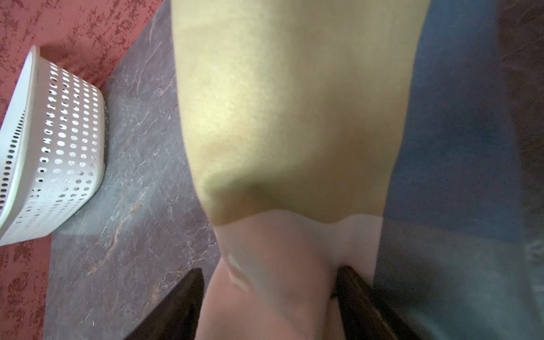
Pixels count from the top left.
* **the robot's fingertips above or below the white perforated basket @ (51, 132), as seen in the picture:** Below.
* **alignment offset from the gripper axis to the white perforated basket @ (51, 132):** Left 11 inches, then up 1 inch.
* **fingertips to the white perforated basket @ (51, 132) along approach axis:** 7 inches.
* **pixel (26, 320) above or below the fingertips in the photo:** Below.
